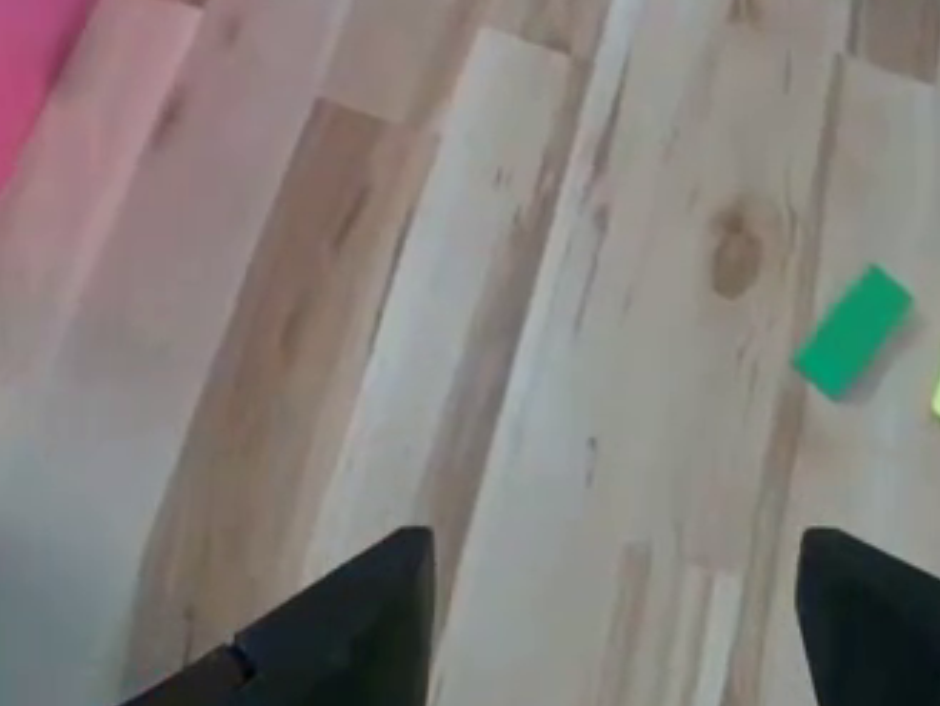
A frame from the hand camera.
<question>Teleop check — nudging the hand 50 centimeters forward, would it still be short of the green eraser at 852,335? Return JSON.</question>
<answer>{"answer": false}</answer>
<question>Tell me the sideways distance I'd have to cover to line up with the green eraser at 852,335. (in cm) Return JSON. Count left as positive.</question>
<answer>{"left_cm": -9.6}</answer>
